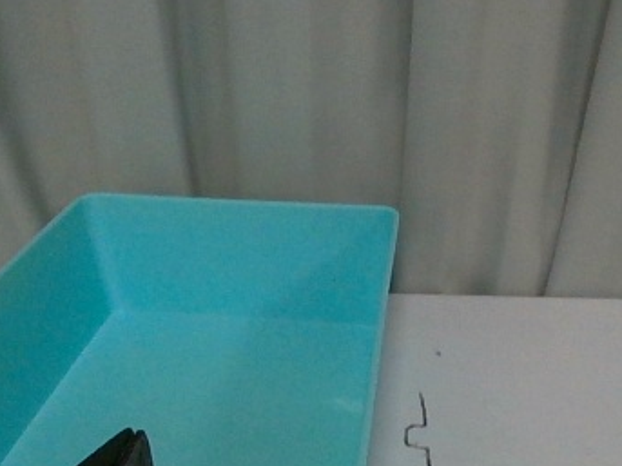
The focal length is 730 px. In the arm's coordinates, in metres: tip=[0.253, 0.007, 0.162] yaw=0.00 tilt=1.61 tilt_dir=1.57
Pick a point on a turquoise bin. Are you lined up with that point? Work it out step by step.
Turquoise bin: pixel (185, 381)
Going straight down, the gripper lands: below the picture
Offset right in the picture ≈ -0.128 m
Offset up in the picture ≈ 0.336 m
Picture right, in the arm's axes = (cos(yaw), sin(yaw)) = (cos(0.00), sin(0.00)) = (1.000, 0.000)
Picture up, in the arm's axes = (-sin(yaw), cos(yaw)) = (0.000, 1.000)
Move = offset right · picture right + offset up · picture up = -0.128 · (1.000, 0.000) + 0.336 · (0.000, 1.000) = (-0.128, 0.336) m
New position = tip + move = (0.253, 0.007) + (-0.128, 0.336) = (0.125, 0.343) m
Length of the move = √((-0.128)² + 0.336²) = 0.360 m
Lined up (within 0.02 m)? 0.360 ≥ 0.02, so no
